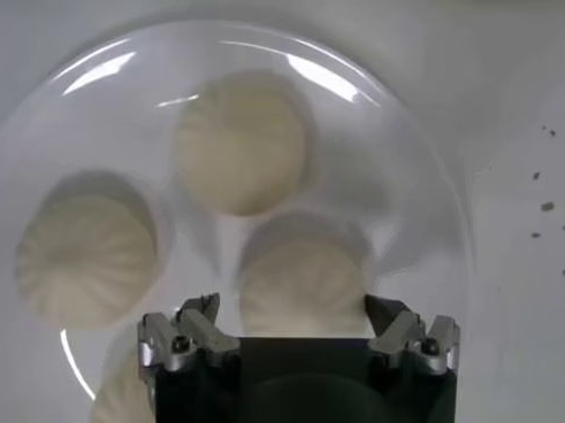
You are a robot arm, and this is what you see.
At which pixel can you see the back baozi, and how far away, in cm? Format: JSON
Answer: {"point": [299, 282], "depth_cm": 23.4}
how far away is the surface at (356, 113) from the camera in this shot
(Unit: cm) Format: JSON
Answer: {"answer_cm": 23.8}
